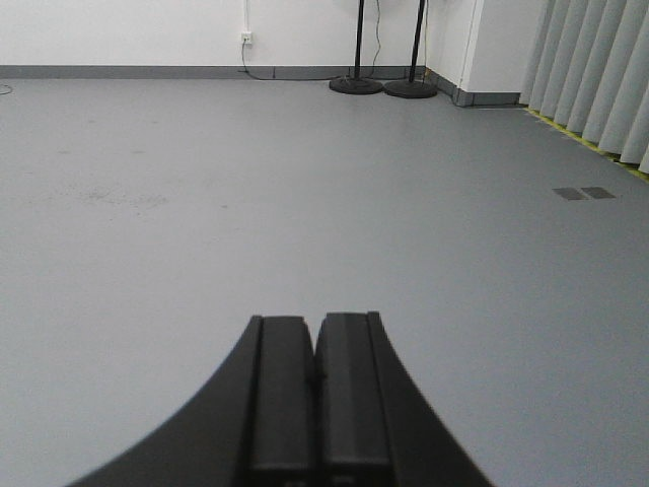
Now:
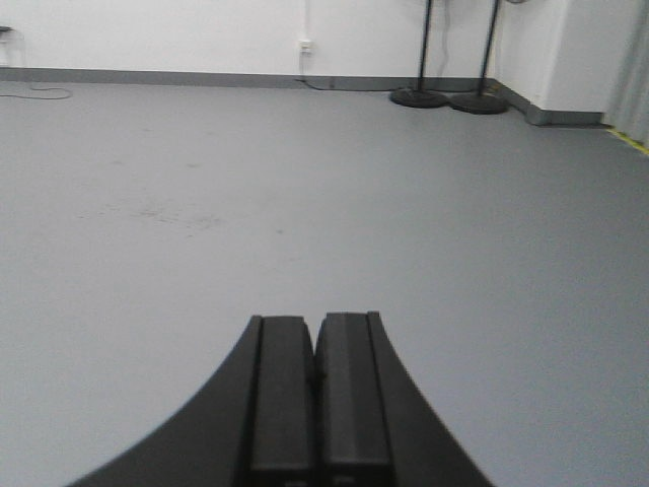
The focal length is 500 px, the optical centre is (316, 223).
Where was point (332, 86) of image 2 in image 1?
[273, 76]
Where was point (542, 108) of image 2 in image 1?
[466, 90]
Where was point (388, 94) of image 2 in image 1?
[327, 83]
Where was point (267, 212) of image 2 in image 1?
[212, 190]
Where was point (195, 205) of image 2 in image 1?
[142, 187]
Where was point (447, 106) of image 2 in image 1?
[382, 92]
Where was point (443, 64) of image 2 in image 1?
[377, 53]
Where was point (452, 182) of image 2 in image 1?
[384, 158]
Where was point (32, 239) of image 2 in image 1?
out of view
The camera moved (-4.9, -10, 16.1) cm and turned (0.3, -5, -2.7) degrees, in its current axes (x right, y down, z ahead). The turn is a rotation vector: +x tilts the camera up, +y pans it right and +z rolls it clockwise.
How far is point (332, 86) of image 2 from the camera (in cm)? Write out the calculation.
In image 1: (273, 76)
Lens distortion: small
Corrected for the turn = (273, 76) rotated by (-0.3, 5, 2.7) degrees = (324, 78)
Parallax in x = 324 − 332 = -8 px, too small to triangulate
Depth by eye ≈ 363.9 cm
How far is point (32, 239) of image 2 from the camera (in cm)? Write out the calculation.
In image 1: out of view, so can't triangulate
Depth by eye ≈ 175.6 cm
